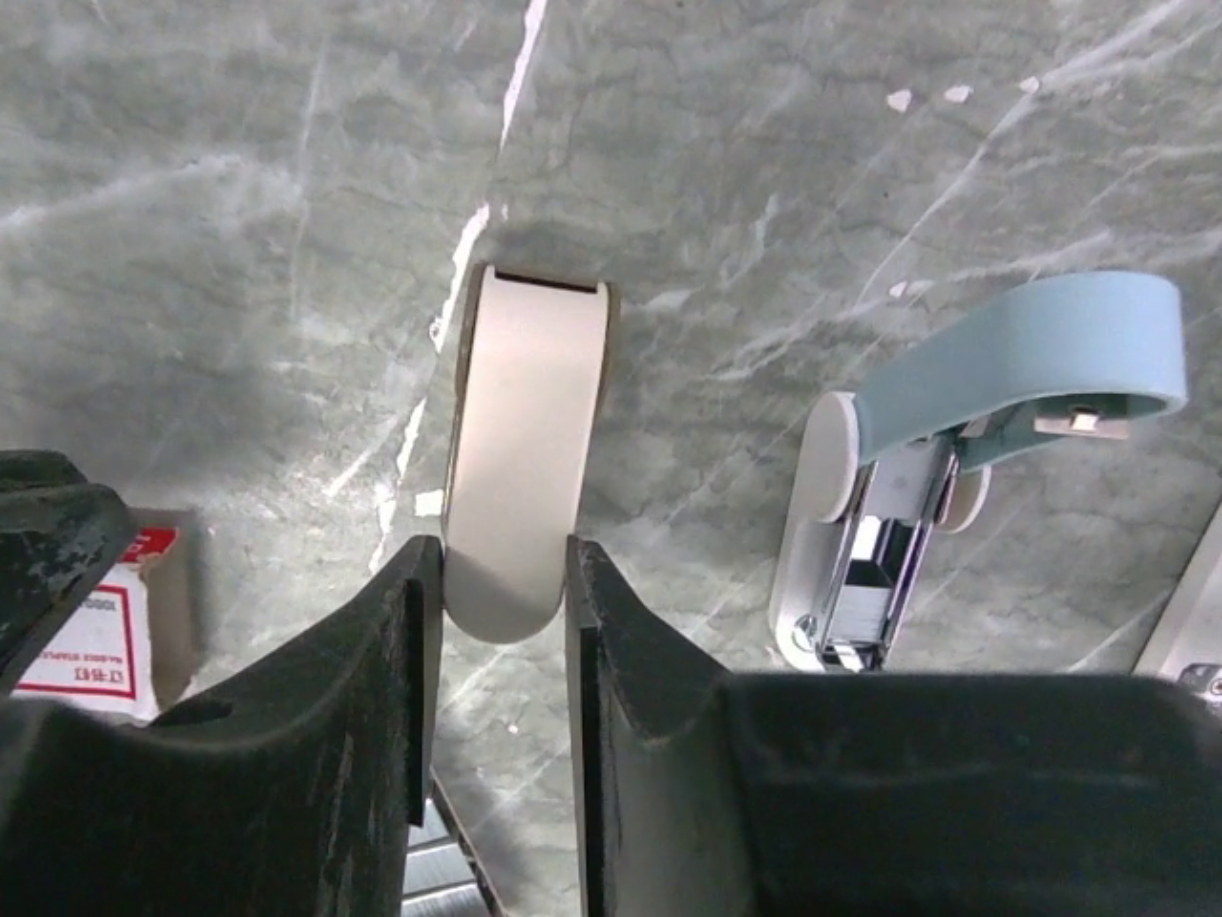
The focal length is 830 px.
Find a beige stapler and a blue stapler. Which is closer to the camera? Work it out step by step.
Beige stapler: pixel (526, 409), depth ≈ 13.9 cm
Blue stapler: pixel (984, 383), depth ≈ 11.1 cm
Comparison: 11.1 < 13.9
Answer: blue stapler
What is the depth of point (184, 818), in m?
0.047
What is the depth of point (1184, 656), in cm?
18.2
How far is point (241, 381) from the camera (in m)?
0.172
